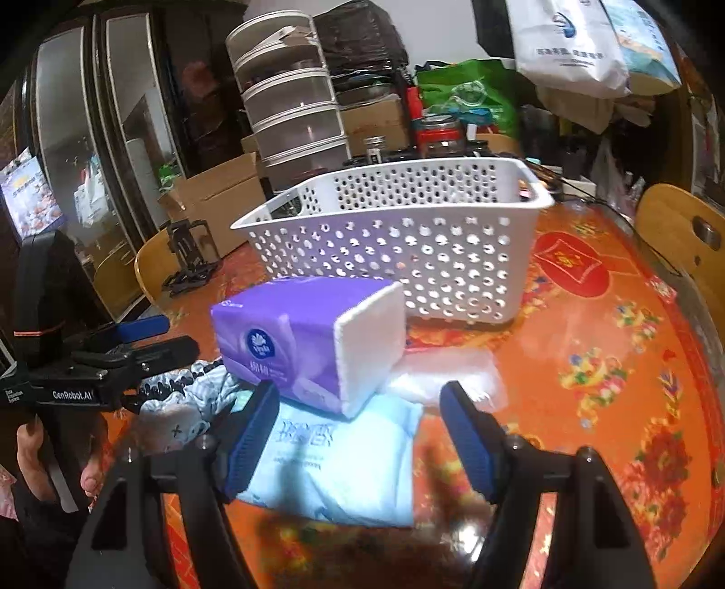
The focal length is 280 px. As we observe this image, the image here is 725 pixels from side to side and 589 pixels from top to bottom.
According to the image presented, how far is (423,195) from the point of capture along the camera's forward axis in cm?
37.0

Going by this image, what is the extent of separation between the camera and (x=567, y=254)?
307 millimetres

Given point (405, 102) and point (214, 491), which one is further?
point (405, 102)

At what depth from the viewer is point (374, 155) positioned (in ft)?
2.010

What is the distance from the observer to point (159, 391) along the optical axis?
183mm

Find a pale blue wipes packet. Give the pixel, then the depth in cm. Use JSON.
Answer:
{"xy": [340, 458], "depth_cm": 14.5}

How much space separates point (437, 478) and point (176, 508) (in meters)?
0.216

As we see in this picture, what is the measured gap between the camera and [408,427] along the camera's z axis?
0.555ft

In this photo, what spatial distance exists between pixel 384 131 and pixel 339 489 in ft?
3.682

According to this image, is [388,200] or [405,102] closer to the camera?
[388,200]

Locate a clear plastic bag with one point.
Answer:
[448,376]

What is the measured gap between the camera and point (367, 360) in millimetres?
172

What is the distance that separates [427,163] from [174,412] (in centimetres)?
40.1

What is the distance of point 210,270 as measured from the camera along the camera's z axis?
50.8cm

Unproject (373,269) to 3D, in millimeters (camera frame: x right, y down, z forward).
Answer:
(11, -35, 235)

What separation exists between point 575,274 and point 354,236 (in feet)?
0.920

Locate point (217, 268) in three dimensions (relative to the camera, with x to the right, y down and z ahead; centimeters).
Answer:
(-30.3, -9.1, 53.4)

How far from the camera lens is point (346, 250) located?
9.19 inches

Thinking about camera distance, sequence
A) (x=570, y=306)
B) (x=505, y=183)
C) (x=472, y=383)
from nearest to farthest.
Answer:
(x=472, y=383)
(x=570, y=306)
(x=505, y=183)
